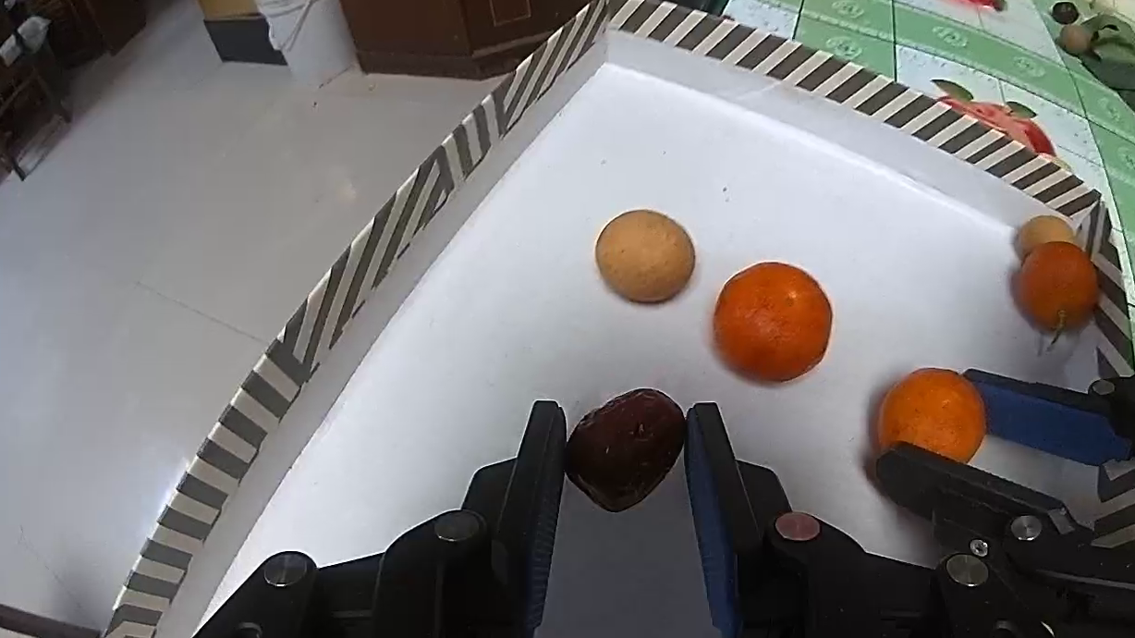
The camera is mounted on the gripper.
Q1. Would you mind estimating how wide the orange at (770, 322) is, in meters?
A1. Close to 0.032 meters.

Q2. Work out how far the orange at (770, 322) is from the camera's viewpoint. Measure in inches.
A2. I'd estimate 5.5 inches.

